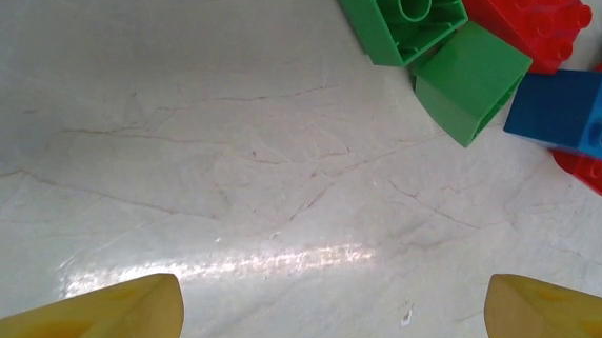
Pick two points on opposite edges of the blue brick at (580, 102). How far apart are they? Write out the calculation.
Actual span ≈ 3.2 cm
Edges: (568, 150), (589, 72)
Span in the image = √((589 − 568)² + (150 − 72)²) = 81 px
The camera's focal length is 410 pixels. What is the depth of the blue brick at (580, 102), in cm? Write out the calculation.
Depth = focal length × actual span / span in the image = 410 × 3.2 / 81 = 16.2 cm
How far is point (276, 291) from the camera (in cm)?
16.1
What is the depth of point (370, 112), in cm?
16.3
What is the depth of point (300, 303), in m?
0.167
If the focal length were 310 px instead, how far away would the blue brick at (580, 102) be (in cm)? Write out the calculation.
Depth = focal length × actual span / span in the image = 310 × 3.2 / 81 = 12.2 cm
